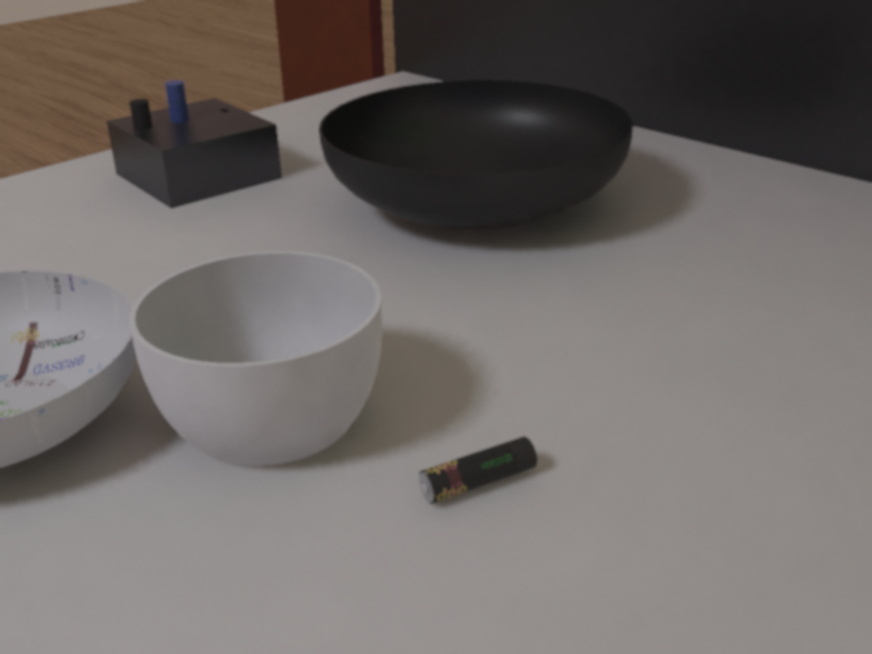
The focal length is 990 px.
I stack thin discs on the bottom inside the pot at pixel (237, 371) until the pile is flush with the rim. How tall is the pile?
About 5.8 cm
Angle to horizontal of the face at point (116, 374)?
About 82 deg
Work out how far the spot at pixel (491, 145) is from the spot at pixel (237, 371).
About 41.3 cm
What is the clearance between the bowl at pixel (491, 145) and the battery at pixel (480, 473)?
About 19.8 cm
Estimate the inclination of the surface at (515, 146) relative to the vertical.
About 58 deg
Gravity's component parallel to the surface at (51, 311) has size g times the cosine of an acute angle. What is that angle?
About 33 deg
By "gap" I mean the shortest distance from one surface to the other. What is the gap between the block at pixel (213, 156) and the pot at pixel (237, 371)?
About 23.5 cm
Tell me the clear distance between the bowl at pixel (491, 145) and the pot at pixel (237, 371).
About 12.2 cm
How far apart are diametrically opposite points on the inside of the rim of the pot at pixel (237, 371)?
About 10.5 cm
